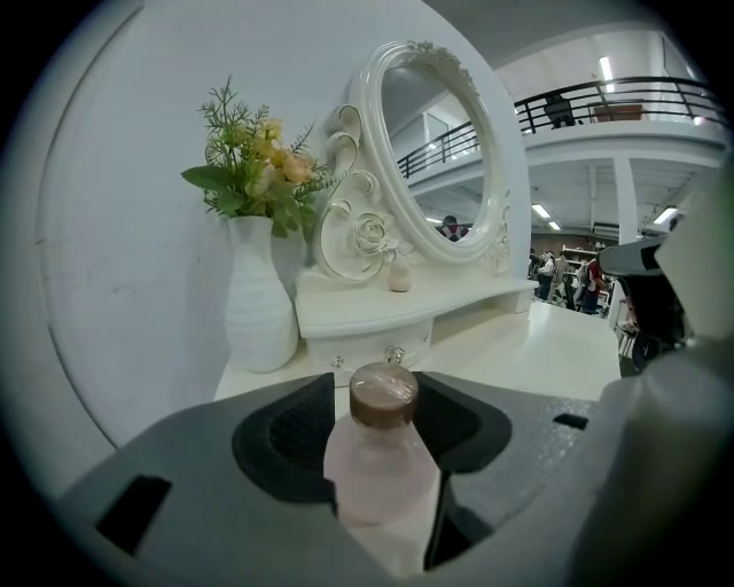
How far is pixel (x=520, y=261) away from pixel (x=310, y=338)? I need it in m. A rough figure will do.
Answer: Around 0.86 metres.
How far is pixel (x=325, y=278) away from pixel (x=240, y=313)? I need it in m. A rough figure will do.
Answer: Around 0.13 metres.
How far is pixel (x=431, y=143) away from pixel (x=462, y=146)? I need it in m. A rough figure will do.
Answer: Around 0.67 metres.
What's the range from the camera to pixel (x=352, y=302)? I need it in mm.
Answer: It's about 234 millimetres away.
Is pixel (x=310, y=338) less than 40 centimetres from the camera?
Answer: Yes.
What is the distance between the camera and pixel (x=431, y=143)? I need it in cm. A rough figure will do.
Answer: Around 282 centimetres.
